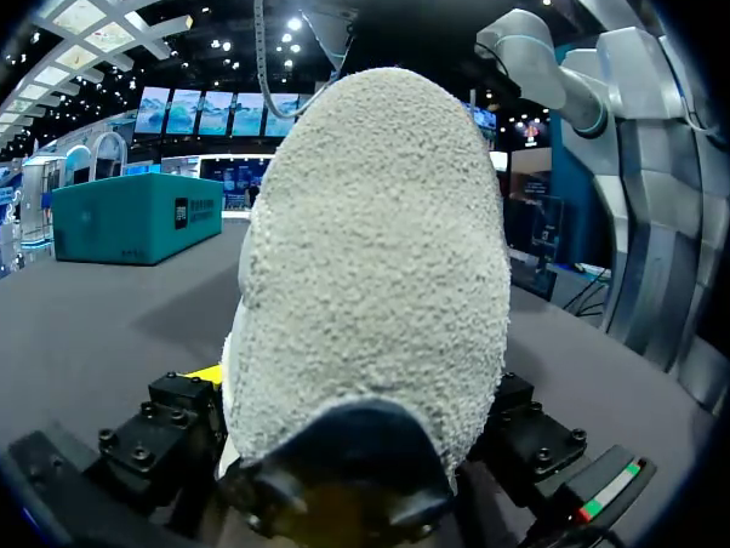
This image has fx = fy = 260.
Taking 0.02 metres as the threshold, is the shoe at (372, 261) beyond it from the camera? yes
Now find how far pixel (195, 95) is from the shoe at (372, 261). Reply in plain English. The segment joining the shoe at (372, 261) and pixel (195, 95) has a length of 6.72 metres.
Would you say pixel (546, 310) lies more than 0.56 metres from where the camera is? no
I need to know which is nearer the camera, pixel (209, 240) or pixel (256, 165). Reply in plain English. For pixel (209, 240) versus pixel (256, 165), closer to the camera is pixel (209, 240).
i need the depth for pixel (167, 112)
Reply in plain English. Pixel (167, 112) has a depth from the camera of 3.68 metres.
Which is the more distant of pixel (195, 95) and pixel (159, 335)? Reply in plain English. Of pixel (195, 95) and pixel (159, 335), the more distant from the viewpoint is pixel (195, 95).
